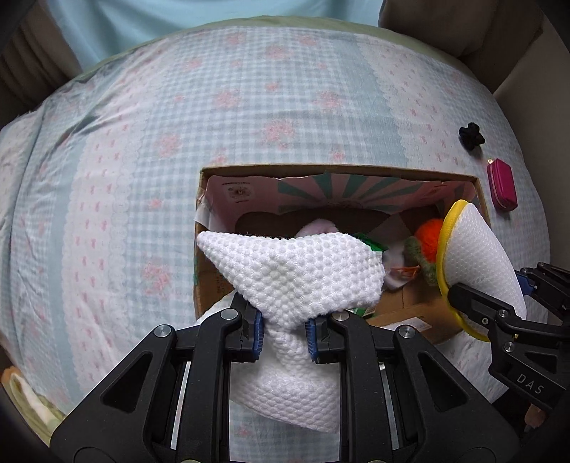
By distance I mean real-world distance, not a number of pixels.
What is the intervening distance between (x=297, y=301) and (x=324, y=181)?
0.137 m

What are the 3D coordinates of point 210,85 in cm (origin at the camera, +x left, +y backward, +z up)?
(13.4, -32.4, 23.6)

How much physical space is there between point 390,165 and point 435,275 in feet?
0.569

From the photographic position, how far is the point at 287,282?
0.086 meters

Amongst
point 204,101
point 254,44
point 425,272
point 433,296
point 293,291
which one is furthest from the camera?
point 254,44

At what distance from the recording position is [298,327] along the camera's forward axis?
0.085 metres

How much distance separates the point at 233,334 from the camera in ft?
0.236

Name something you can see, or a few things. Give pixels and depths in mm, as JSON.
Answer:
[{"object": "bed", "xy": [249, 117], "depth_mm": 306}, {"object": "white waffle-knit cloth", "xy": [295, 271], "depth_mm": 85}]

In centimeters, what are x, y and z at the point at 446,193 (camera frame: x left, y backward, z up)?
(-21.3, -23.3, 3.2)

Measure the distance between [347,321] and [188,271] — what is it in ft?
0.739

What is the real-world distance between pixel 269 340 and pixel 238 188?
0.146 metres

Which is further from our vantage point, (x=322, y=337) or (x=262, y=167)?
(x=262, y=167)

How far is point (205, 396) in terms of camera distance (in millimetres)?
40

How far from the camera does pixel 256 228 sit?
257mm

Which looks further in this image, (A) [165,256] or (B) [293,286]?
(A) [165,256]

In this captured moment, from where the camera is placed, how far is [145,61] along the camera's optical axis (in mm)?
346

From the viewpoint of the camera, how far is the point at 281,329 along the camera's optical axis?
84 mm

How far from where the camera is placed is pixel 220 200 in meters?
0.199
